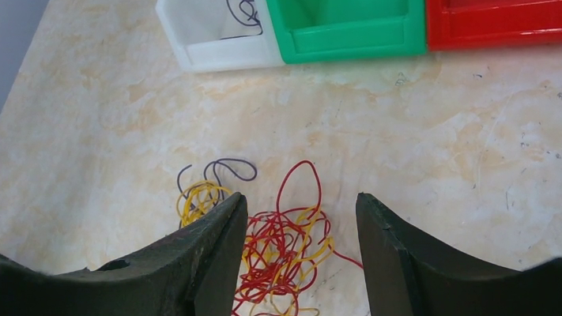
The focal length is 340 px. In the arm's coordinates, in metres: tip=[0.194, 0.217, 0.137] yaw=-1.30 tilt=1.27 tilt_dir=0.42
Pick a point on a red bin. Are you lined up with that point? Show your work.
Red bin: pixel (510, 9)
Going straight down, the gripper lands at: (377, 233)
Offset right in the image ~ 0.108 m
Offset up in the image ~ 0.128 m
Image right, in the arm's axes = (cos(yaw), sin(yaw)) = (cos(-1.30), sin(-1.30)) = (0.267, -0.964)
Image up, in the arm's axes = (-sin(yaw), cos(yaw)) = (0.964, 0.267)
Move = offset right * image right + offset up * image up = 0.108 * (0.267, -0.964) + 0.128 * (0.964, 0.267) = (0.152, -0.070) m
Goal = tip + move = (0.194, 0.217) + (0.152, -0.070) = (0.346, 0.147) m
Distance to move = sqrt(0.152**2 + (-0.070)**2) = 0.167 m
Lined up (within 0.02 m)? 0.167 >= 0.02, so no
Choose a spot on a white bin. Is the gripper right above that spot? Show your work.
White bin: pixel (216, 44)
Going straight down, the gripper lands at: (377, 233)
Offset right in the image ~ -0.127 m
Offset up in the image ~ 0.174 m
Image right, in the arm's axes = (cos(yaw), sin(yaw)) = (cos(-1.30), sin(-1.30)) = (0.267, -0.964)
Image up, in the arm's axes = (-sin(yaw), cos(yaw)) = (0.964, 0.267)
Move = offset right * image right + offset up * image up = -0.127 * (0.267, -0.964) + 0.174 * (0.964, 0.267) = (0.134, 0.169) m
Goal = tip + move = (0.194, 0.217) + (0.134, 0.169) = (0.328, 0.386) m
Distance to move = sqrt(0.134**2 + 0.169**2) = 0.216 m
Lined up (within 0.02 m)? 0.216 >= 0.02, so no
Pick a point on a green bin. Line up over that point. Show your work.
Green bin: pixel (345, 3)
Going straight down, the gripper lands at: (377, 233)
Offset right in the image ~ -0.013 m
Offset up in the image ~ 0.214 m
Image right, in the arm's axes = (cos(yaw), sin(yaw)) = (cos(-1.30), sin(-1.30)) = (0.267, -0.964)
Image up, in the arm's axes = (-sin(yaw), cos(yaw)) = (0.964, 0.267)
Move = offset right * image right + offset up * image up = -0.013 * (0.267, -0.964) + 0.214 * (0.964, 0.267) = (0.203, 0.070) m
Goal = tip + move = (0.194, 0.217) + (0.203, 0.070) = (0.397, 0.287) m
Distance to move = sqrt(0.203**2 + 0.070**2) = 0.215 m
Lined up before moving (within 0.02 m)? 0.215 >= 0.02, so no
